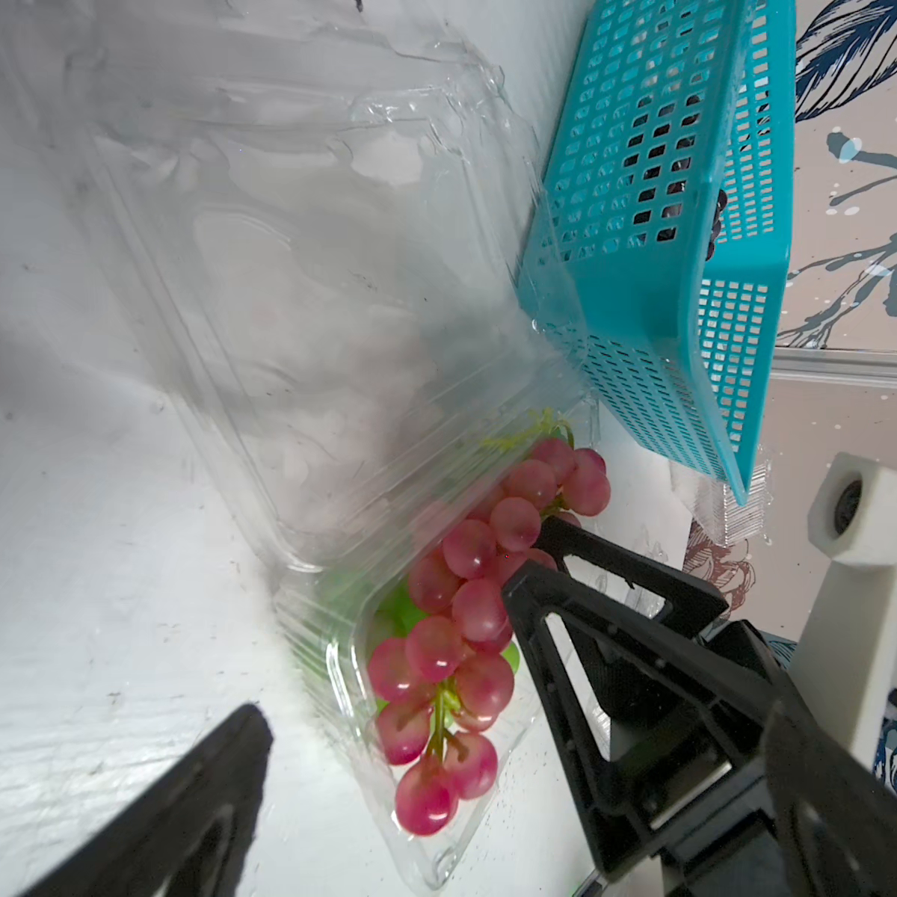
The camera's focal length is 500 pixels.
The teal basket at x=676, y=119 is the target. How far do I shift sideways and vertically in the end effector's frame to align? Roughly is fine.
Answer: right: 7 cm; up: 10 cm
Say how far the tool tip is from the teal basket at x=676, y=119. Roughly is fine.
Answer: 23 cm
